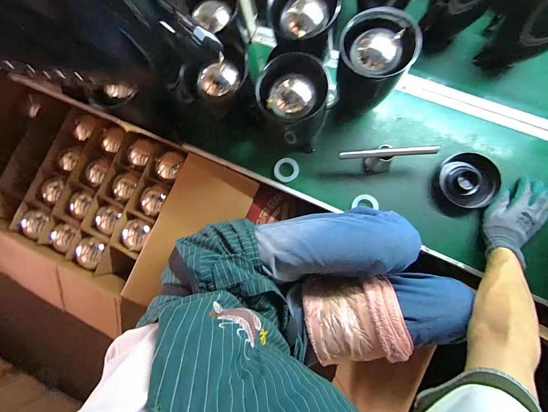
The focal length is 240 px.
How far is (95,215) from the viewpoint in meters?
0.73

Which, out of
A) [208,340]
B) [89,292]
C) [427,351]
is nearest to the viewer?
[208,340]

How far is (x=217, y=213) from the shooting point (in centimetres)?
67.5

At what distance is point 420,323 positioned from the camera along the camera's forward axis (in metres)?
0.41

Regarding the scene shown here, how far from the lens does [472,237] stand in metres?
0.52

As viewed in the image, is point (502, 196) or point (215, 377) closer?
point (215, 377)

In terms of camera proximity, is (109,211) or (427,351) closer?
(427,351)

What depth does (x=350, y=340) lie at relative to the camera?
0.44m

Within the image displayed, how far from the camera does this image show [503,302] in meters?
0.36

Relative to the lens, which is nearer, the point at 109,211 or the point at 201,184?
the point at 201,184

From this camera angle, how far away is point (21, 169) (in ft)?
2.62

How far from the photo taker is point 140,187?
2.354 ft

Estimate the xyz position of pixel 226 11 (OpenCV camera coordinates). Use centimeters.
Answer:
(-9.7, -39.9, 49.8)

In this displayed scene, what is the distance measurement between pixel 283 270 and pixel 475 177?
46.9 cm

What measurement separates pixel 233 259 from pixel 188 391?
27.5cm

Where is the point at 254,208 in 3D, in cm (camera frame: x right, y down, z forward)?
(-5.4, 0.8, 66.9)

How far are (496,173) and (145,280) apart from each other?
875 millimetres

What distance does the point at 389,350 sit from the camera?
1.356 feet

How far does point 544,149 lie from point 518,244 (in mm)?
236

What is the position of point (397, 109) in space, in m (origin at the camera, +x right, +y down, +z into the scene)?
(0.312, -0.243, 0.613)

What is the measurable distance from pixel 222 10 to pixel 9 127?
0.79 meters

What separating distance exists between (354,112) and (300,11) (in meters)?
0.24

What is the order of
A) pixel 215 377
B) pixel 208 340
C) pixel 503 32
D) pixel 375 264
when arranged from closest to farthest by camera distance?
pixel 215 377, pixel 208 340, pixel 375 264, pixel 503 32
